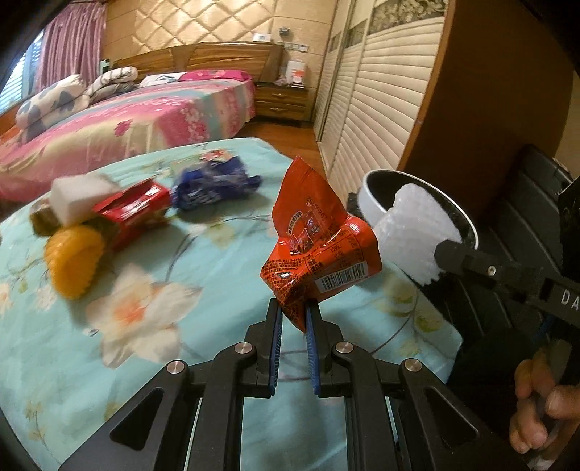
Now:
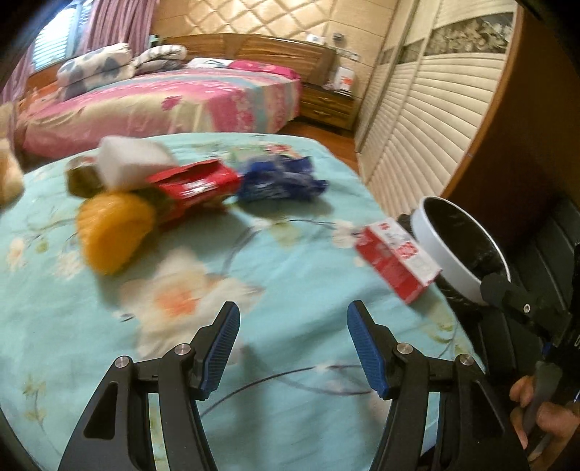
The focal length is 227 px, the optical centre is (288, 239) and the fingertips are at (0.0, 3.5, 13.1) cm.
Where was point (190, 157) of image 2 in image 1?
[136, 179]
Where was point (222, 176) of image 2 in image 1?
[154, 193]
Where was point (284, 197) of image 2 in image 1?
[218, 200]
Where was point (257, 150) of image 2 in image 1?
[193, 160]
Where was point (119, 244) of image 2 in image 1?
[79, 271]
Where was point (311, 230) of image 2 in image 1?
[246, 226]
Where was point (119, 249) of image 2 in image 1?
[80, 275]
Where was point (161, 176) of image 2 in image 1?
[102, 205]
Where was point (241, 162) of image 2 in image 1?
[176, 175]
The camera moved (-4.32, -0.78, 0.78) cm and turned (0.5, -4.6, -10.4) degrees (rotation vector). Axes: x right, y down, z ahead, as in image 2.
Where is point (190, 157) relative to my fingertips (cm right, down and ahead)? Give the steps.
Same point in image 1: (136, 179)
Lens distortion: too large to triangulate
Depth by eye ≈ 28.4 cm
Right of the camera ≈ -13.9 cm
Down from the camera ≈ -11.6 cm
From the fingertips = (right, down, depth) - fingertips = (-13.9, -11.6, 28.4) - (0.0, 3.5, 13.1) = (-13.9, -15.1, 15.3) cm
Is that point where the fingertips would close? no
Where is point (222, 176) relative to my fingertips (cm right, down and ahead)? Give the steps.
Same point in image 1: (154, 193)
Lens distortion: too large to triangulate
Depth by eye ≈ 17.7 cm
Right of the camera ≈ -5.5 cm
Down from the camera ≈ -5.1 cm
From the fingertips = (right, down, depth) - fingertips = (-5.5, -5.1, 17.7) - (0.0, 3.5, 13.1) = (-5.5, -8.6, 4.6) cm
Is that point where the fingertips would close? no
